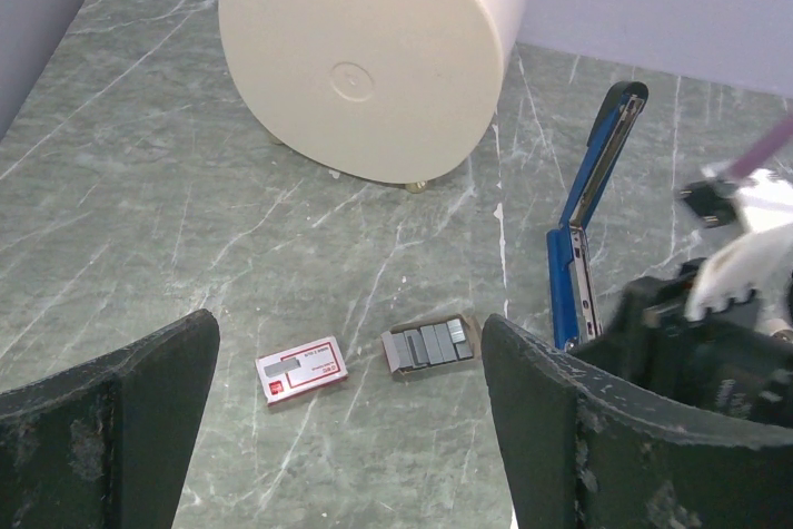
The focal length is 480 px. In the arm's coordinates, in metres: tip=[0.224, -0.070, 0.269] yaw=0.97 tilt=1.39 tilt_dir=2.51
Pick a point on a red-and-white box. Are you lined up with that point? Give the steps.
Red-and-white box: pixel (301, 368)
Where the gripper would land if it went straight down: (304, 444)
Offset right in the image ≈ -0.006 m
Offset up in the image ≈ 0.057 m
Image right, in the arm's axes = (cos(yaw), sin(yaw)) = (cos(0.97), sin(0.97)) = (0.565, 0.825)
Image up, in the arm's axes = (-sin(yaw), cos(yaw)) = (-0.825, 0.565)
Move = offset right × image right + offset up × image up = -0.006 × (0.565, 0.825) + 0.057 × (-0.825, 0.565) = (-0.050, 0.027) m
Target = tip + move = (0.224, -0.070) + (-0.050, 0.027) = (0.174, -0.043) m
Distance to move = √((-0.050)² + 0.027²) = 0.057 m
Lined up (within 0.02 m)? 0.057 ≥ 0.02, so no
